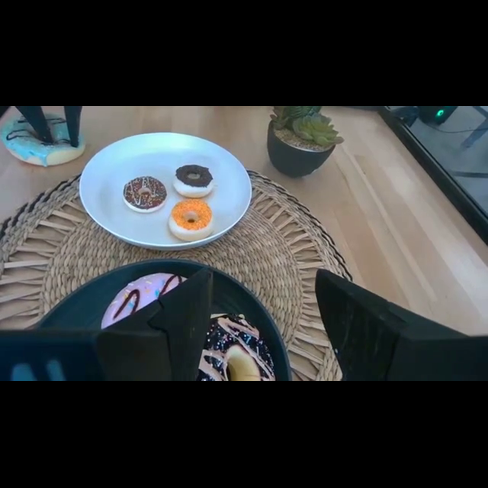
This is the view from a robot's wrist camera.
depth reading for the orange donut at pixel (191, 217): 0.27 m
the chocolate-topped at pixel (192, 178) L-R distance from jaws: left: 0.08 m
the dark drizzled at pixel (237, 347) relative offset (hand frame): left: 0.02 m; down: 0.07 m; forward: 0.04 m
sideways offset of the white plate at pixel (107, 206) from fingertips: left: 0.16 m
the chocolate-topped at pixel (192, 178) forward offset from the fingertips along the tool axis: 0.22 m
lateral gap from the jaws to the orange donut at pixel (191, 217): left: 0.07 m
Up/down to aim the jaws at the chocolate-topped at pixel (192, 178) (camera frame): up
